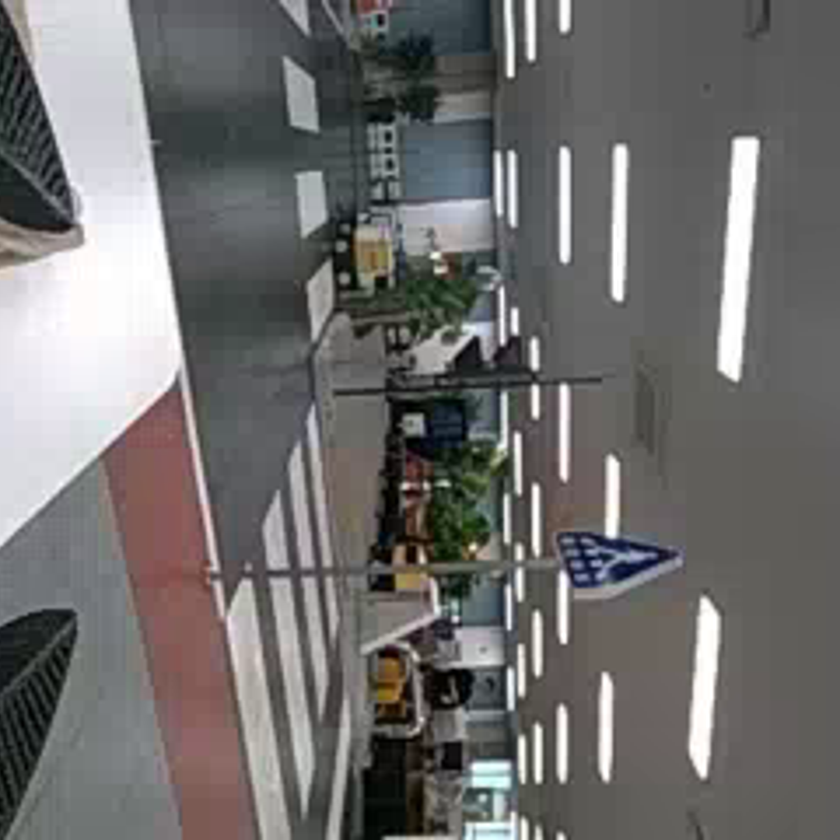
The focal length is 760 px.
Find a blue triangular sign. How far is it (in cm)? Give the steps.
Position in the image: (614, 565)
Edge pixels: (565, 565), (680, 565)
Apparent span = 680 - 565 = 115 px
Physical span ~ 46.7 cm
Distance from the camera = focal length * physical span / apparent span = 760 * 46.7 / 115 = 308.6 cm
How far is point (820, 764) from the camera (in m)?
3.408
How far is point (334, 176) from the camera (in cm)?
910.7
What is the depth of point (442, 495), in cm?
1305.7
